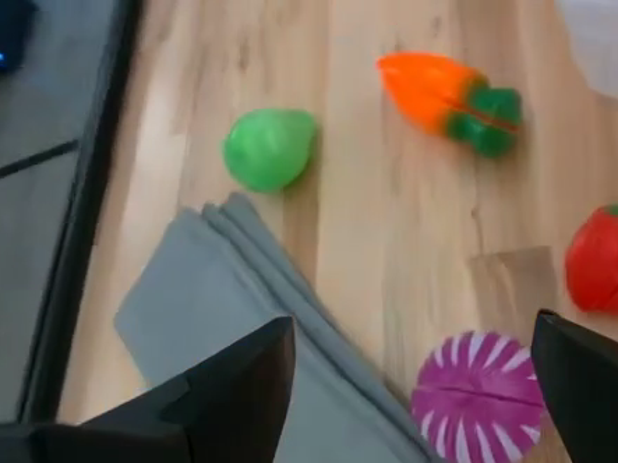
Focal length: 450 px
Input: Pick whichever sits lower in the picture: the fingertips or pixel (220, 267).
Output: the fingertips
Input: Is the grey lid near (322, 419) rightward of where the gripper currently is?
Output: nope
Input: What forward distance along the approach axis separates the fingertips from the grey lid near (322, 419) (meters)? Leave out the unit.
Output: 0.083
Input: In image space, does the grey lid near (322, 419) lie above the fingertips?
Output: nope
